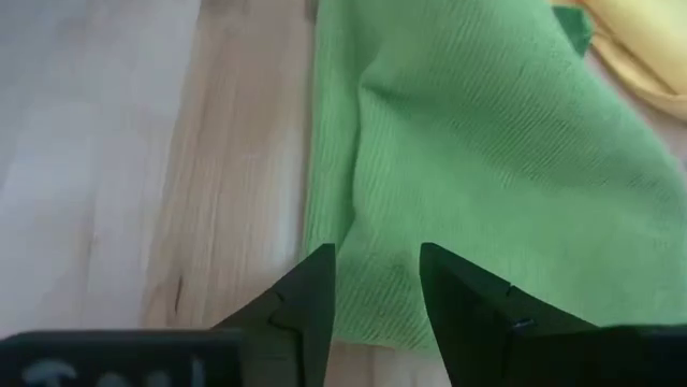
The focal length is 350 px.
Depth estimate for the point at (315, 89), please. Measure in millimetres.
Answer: 147mm
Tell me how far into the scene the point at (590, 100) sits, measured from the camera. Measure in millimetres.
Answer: 132mm
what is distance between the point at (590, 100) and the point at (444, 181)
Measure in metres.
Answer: 0.06m
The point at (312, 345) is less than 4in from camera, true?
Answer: yes
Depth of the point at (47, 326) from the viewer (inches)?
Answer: 4in
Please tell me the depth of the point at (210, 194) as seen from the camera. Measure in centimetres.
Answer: 12cm
